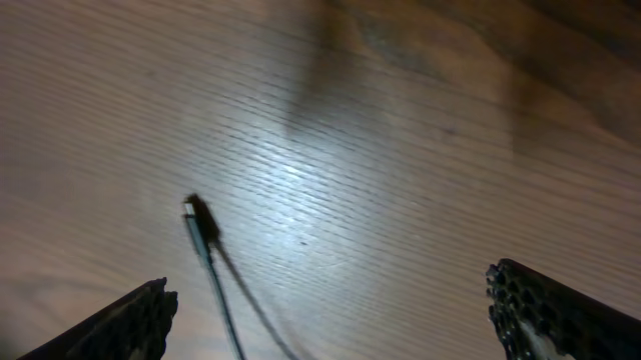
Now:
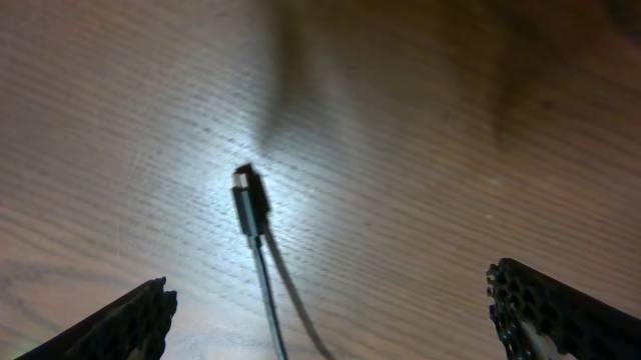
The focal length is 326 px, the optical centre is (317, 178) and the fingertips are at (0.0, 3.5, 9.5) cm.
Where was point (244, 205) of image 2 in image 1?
[191, 229]
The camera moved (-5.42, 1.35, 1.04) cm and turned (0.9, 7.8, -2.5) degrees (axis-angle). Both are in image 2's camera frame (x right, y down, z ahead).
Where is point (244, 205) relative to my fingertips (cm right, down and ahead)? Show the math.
In image 1: (191, 229)
Lens distortion: small
Without the rotation = (191, 229) rotated by (-0.9, -7.8, 2.5) degrees = (134, 231)
Disparity in x = 134 - 244 = -110 px
Pixels from centre = 134 - 317 = -183 px
Depth = (focal length * move right - pixels from centre * move ahead) / disparity = (326 * (-5.42) - (-183) * 1.04) / (-110) = (-1766.92 - (-190.32)) / (-110) = -1576.6 / (-110) = 14.3 cm
Right of the camera = (x - centre x) * depth / focal length = (244 - 317) * 14.3 / 326 = -3.2 cm
Down from the camera = (y - centre y) * depth / focal length = (205 - 178) * 14.3 / 326 = 1.2 cm
From the fingertips = (right, down, depth) - fingertips = (-3.2, 1.2, 14.3) - (0.0, 3.5, 9.5) = (-3.2, -2.3, 4.8) cm
Would closing now pinch that exact spot? no
